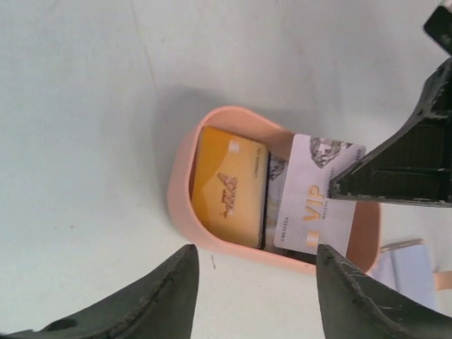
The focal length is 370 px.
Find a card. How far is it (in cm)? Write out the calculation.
Pixel: (316, 217)
Edges: (309, 253), (329, 139)
Size in the image = √((329 − 309)² + (253 − 139)²) = 116 px
Physical size ≈ 8.5 cm
Distance from the camera = focal length × physical size ÷ size in the image = 370 × 8.5 ÷ 116 = 27.1 cm
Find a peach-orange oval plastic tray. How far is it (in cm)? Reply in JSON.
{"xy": [232, 118], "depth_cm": 27.6}
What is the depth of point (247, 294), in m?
0.293
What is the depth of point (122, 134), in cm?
25.8
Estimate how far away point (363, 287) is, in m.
0.097
